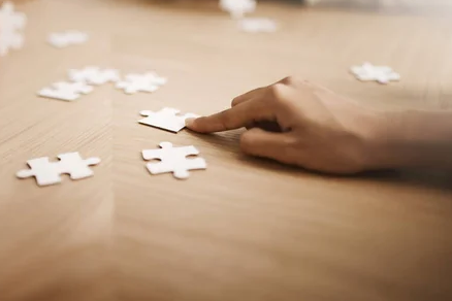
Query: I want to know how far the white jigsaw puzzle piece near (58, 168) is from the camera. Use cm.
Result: ~68.3 centimeters
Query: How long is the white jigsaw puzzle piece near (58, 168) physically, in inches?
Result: ~2.8 inches
